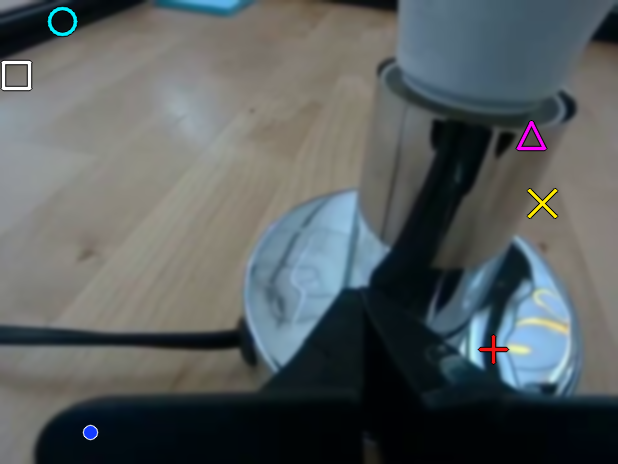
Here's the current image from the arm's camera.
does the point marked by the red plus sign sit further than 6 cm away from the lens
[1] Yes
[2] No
[1] Yes
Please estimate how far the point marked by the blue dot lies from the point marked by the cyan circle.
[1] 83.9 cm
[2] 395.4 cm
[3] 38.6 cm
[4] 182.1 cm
[3] 38.6 cm
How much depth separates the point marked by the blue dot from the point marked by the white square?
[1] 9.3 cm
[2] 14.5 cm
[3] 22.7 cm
[3] 22.7 cm
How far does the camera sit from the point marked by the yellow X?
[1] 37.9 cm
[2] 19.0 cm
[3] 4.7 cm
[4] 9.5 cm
[2] 19.0 cm
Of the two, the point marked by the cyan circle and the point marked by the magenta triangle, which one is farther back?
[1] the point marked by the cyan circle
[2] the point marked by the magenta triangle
[1] the point marked by the cyan circle
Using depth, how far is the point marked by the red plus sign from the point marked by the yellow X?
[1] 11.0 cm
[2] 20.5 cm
[1] 11.0 cm
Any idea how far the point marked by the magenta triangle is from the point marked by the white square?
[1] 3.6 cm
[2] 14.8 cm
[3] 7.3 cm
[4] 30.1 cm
[4] 30.1 cm
